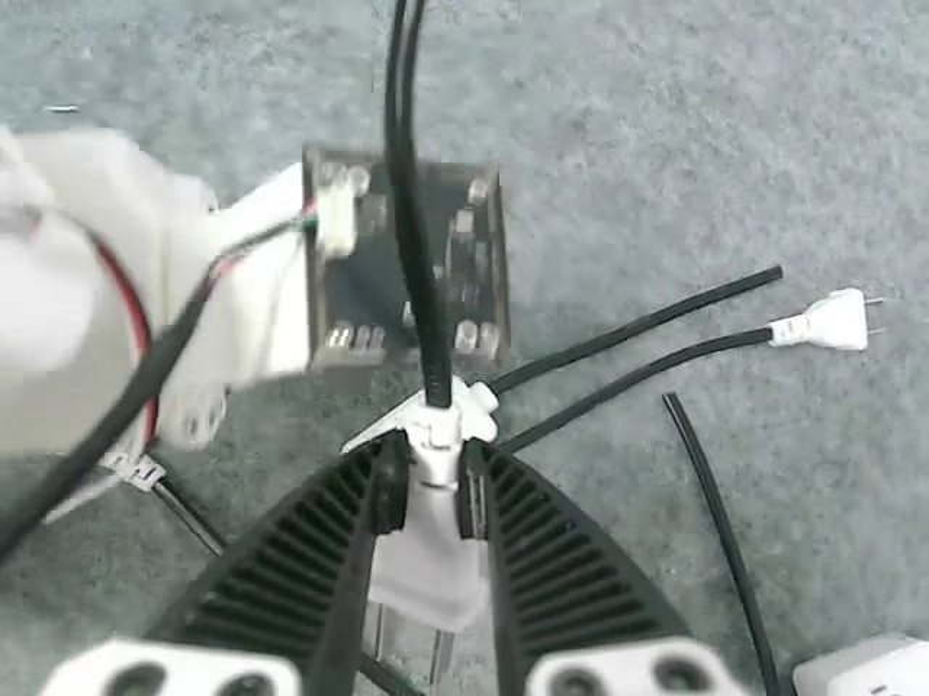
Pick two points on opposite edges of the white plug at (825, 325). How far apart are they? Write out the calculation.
True size ≈ 2.0 cm
Opposite edges: (825, 297), (825, 347)
Size in the image = 347 - 297 = 50 px
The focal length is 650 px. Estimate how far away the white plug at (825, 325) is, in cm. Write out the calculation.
Depth = focal length * true size / size in the image = 650 * 2.0 / 50 = 26.0 cm
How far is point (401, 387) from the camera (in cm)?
24.5
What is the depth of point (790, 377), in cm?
26.5
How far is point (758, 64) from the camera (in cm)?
28.8
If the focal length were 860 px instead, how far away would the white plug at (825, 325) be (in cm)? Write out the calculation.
Depth = focal length * true size / size in the image = 860 * 2.0 / 50 = 34.4 cm
